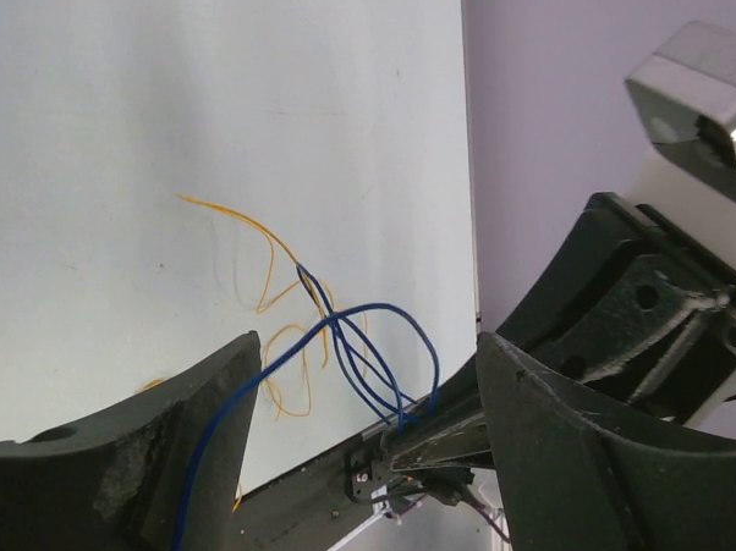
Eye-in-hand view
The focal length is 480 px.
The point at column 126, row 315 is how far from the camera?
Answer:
40.0 cm.
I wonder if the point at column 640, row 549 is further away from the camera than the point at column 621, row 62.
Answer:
No.
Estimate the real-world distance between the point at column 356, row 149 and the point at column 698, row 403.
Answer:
49.2 cm.
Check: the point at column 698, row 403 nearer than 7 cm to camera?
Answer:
No.
